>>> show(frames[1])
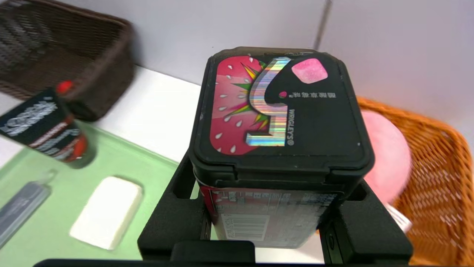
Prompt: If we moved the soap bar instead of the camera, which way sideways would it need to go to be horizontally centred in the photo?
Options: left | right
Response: right

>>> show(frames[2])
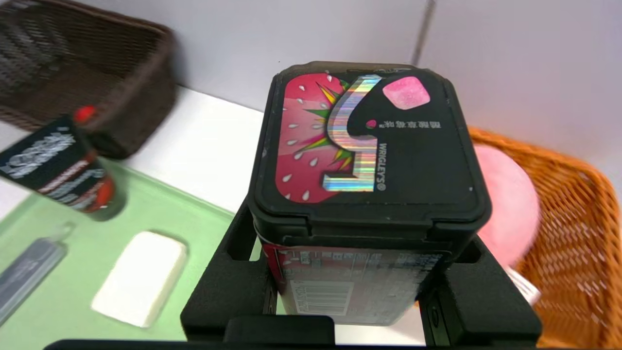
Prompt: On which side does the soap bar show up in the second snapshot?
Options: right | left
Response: left

